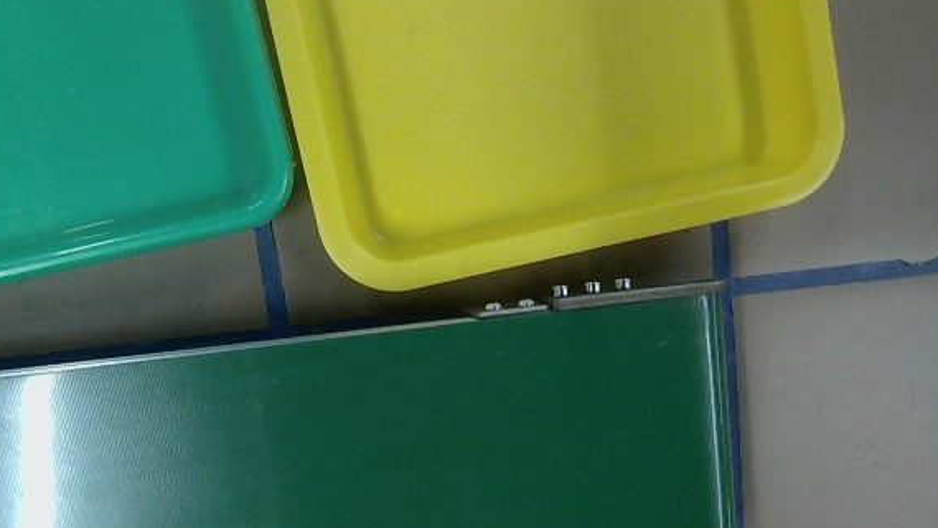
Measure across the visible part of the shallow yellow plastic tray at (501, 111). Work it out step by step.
True size ≈ 26.4 cm
Opposite edges: (295, 122), (841, 122)
Size in the image = 841 - 295 = 546 px
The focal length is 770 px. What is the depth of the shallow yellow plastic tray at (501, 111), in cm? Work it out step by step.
Depth = focal length × true size / size in the image = 770 × 26.4 / 546 = 37.2 cm
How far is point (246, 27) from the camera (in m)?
0.353
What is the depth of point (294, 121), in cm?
35.6
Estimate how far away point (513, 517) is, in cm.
34.5
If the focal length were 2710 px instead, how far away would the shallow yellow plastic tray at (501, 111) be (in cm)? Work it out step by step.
Depth = focal length × true size / size in the image = 2710 × 26.4 / 546 = 131.0 cm
